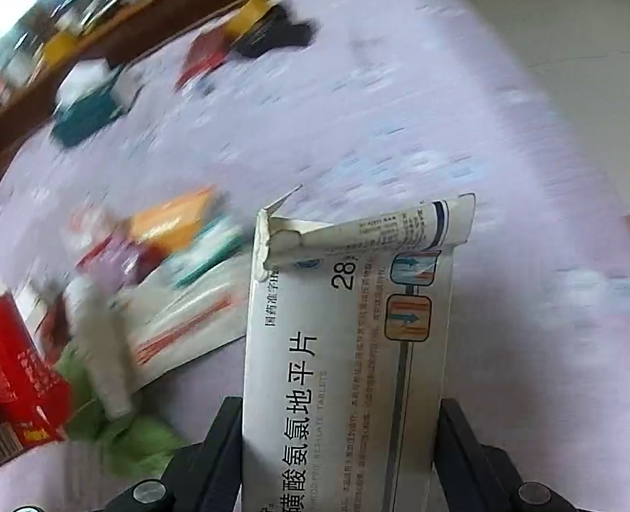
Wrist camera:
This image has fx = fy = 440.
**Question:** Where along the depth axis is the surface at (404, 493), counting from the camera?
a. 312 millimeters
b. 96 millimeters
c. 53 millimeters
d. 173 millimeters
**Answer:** b

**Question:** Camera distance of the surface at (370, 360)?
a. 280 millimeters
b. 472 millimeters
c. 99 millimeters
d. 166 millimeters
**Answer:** c

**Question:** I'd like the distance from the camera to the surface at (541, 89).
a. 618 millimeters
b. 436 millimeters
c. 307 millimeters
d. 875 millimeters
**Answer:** c

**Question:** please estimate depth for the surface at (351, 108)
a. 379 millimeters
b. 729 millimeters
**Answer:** a

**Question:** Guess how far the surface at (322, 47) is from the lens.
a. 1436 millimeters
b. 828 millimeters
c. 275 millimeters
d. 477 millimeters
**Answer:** d

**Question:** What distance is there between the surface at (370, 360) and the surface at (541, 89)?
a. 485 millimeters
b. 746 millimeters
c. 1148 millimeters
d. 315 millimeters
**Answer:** d

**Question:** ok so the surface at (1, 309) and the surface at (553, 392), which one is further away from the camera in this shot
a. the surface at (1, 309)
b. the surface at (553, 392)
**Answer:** b

